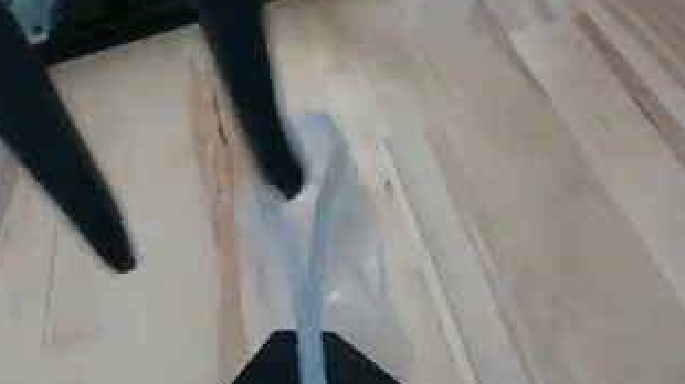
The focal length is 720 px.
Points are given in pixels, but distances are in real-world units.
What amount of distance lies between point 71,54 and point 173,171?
6.45 inches

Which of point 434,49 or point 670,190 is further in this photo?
point 434,49

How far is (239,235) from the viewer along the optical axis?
363 mm

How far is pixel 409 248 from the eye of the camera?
1.121 feet

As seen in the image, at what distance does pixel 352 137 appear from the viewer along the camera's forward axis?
1.314 feet

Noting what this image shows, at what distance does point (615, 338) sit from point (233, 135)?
22.8 centimetres

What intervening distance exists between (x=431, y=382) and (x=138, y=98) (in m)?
0.274

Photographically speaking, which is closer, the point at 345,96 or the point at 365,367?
the point at 365,367

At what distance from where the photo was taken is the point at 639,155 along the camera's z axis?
1.183 ft

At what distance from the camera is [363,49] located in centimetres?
45.4

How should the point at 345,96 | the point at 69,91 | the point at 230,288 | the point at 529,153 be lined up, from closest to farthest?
the point at 230,288 → the point at 529,153 → the point at 345,96 → the point at 69,91

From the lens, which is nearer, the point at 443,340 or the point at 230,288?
the point at 443,340

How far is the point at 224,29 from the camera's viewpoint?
0.114m

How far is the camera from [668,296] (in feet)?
1.005

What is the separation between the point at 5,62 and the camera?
4.18 inches

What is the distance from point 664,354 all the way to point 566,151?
4.58 inches

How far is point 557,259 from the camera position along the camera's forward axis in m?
0.326

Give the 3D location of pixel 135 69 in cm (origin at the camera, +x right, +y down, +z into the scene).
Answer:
(-14.2, -8.4, 48.0)

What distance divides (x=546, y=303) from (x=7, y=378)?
9.75 inches

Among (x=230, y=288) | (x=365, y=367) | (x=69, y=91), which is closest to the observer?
(x=365, y=367)

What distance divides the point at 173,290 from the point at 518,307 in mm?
159

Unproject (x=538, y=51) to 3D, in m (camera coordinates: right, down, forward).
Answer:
(0.107, -0.078, 0.426)

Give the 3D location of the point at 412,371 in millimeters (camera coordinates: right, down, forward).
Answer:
(28, 74, 297)
